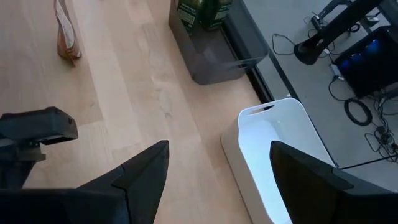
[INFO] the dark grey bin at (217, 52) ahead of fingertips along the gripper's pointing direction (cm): 36
